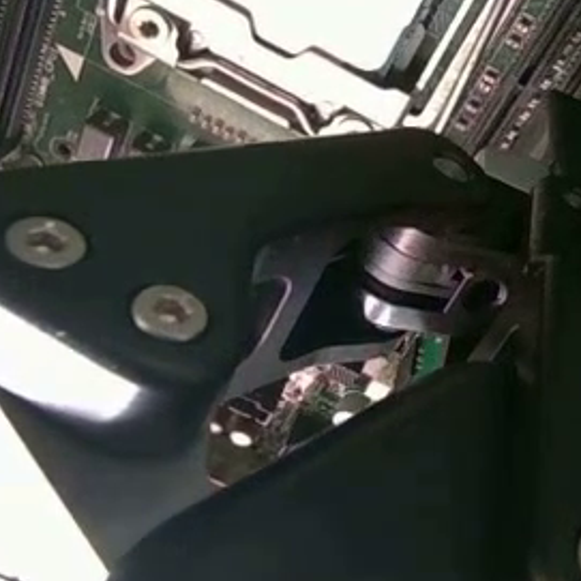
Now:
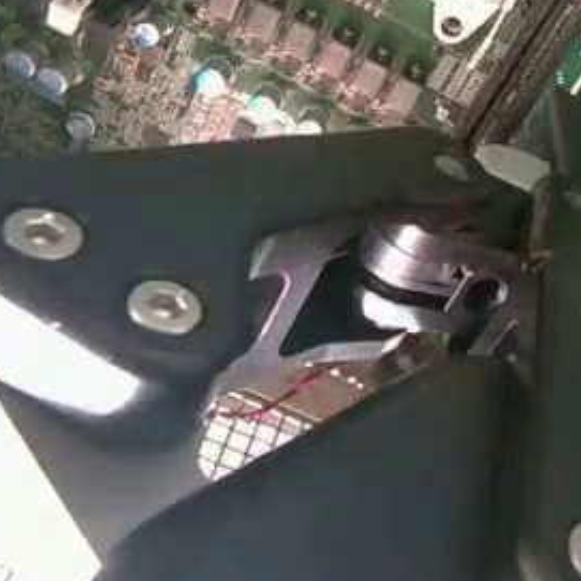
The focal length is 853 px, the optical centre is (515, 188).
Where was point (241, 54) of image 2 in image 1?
hidden
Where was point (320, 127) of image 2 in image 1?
hidden
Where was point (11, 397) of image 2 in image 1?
on the gripper
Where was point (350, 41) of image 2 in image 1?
hidden
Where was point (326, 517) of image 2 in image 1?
on the gripper
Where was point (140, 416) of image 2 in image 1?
on the gripper
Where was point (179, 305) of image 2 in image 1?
on the gripper
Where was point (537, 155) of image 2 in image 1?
on the gripper
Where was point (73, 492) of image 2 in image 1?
on the gripper
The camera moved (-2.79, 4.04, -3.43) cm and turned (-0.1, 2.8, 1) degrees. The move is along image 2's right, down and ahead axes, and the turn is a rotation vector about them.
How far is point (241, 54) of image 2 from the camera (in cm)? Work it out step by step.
In image 1: hidden, so can't triangulate
Estimated depth: about 23.0 cm
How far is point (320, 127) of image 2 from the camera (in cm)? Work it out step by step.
In image 1: hidden, so can't triangulate
Estimated depth: about 23.3 cm
